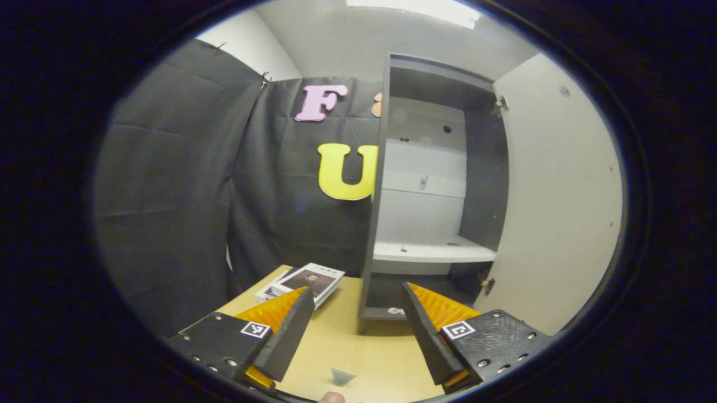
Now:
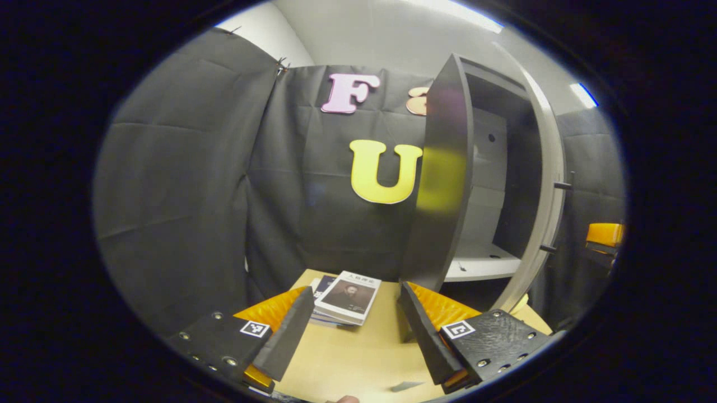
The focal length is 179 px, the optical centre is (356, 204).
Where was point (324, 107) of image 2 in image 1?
[297, 117]
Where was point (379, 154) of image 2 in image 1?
[344, 155]
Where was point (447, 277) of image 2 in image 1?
[376, 255]
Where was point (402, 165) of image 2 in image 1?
[365, 164]
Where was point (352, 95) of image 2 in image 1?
[322, 104]
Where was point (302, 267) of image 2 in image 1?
[276, 260]
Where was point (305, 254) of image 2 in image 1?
[278, 248]
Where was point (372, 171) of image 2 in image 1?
[338, 171]
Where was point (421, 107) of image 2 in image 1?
[386, 110]
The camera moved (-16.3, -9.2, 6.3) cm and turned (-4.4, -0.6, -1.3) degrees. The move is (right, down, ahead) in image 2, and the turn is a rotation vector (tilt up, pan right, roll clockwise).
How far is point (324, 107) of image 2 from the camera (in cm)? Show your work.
In image 1: (297, 117)
Lens distortion: too large to triangulate
Depth ≈ 84.3 cm
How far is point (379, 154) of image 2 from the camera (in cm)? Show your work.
In image 1: (344, 155)
Lens distortion: too large to triangulate
Depth ≈ 83.3 cm
